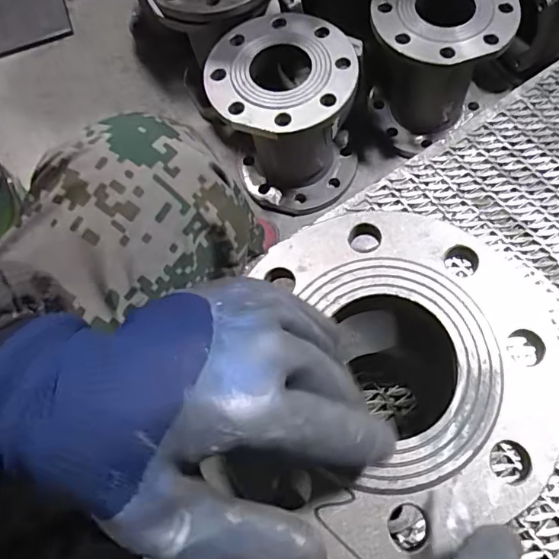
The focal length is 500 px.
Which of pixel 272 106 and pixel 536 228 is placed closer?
pixel 536 228

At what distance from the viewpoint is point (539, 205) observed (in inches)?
21.02

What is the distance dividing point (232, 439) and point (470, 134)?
0.512 metres

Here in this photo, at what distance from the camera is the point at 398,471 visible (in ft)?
0.852

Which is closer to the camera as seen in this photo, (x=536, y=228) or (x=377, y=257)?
(x=377, y=257)

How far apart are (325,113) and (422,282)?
14.63 inches

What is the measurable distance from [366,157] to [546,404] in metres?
0.478

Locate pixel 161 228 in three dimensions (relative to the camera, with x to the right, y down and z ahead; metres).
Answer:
(-0.070, -0.032, 0.310)

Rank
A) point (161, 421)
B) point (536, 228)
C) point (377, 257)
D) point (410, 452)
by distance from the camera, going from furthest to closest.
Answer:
1. point (536, 228)
2. point (377, 257)
3. point (410, 452)
4. point (161, 421)

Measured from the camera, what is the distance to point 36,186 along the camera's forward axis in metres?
0.314

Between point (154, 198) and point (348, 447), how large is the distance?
0.184 metres

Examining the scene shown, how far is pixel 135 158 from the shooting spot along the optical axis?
0.303m

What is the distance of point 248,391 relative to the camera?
0.195m

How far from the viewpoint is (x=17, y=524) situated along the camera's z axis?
322 millimetres

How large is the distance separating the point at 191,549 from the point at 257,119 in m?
0.501

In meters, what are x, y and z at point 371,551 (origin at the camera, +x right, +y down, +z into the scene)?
(0.046, 0.131, 0.251)

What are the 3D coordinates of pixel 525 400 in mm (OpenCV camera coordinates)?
(237, 116, 469)

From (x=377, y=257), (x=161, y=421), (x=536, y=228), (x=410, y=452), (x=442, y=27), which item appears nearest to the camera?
(x=161, y=421)

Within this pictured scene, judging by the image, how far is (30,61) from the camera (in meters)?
0.926

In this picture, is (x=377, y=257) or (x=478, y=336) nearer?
(x=478, y=336)

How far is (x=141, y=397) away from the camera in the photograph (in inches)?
7.69

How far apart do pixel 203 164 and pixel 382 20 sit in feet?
1.457

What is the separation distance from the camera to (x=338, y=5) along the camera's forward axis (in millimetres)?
729
